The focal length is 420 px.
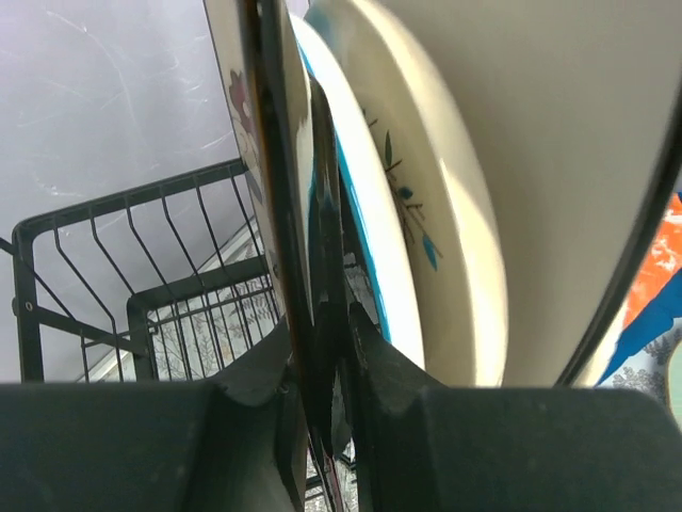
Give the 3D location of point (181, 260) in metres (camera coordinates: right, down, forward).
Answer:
(-0.182, 0.001, 0.503)

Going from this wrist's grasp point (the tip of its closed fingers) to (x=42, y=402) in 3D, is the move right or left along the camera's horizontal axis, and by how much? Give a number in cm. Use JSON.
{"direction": "left", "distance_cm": 2.2}

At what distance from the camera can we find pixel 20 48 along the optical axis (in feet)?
0.785

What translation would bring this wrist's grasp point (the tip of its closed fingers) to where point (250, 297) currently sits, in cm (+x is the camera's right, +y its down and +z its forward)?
(-9.2, 2.5, 33.1)

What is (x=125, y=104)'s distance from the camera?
31.3 centimetres

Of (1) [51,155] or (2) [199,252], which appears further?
(2) [199,252]

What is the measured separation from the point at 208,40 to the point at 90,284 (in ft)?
0.842

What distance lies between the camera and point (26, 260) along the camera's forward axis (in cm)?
26.1

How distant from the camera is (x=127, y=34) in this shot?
0.919ft

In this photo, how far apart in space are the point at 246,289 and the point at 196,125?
19.1 cm

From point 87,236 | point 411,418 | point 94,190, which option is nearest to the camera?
point 411,418

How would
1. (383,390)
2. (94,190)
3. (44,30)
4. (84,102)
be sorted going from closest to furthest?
1. (383,390)
2. (44,30)
3. (84,102)
4. (94,190)

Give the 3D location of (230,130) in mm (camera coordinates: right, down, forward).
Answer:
(-103, -131, 423)

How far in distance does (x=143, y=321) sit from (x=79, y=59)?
272 millimetres

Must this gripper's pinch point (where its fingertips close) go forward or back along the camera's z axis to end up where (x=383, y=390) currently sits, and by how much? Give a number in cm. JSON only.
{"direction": "back", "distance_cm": 7.8}

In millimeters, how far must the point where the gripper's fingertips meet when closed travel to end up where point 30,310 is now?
214

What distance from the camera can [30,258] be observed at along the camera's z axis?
26.6 centimetres

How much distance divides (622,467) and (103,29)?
13.14 inches

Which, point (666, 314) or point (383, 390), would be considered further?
point (666, 314)

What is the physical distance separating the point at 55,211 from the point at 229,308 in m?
0.232

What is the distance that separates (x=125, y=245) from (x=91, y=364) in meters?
0.171

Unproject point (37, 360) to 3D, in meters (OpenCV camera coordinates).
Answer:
(-0.174, 0.059, 0.244)

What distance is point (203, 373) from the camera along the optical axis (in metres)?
0.457

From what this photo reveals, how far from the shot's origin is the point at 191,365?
0.460 metres

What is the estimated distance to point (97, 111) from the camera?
0.299 m

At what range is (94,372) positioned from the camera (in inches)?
19.30

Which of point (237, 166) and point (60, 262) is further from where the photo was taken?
point (60, 262)
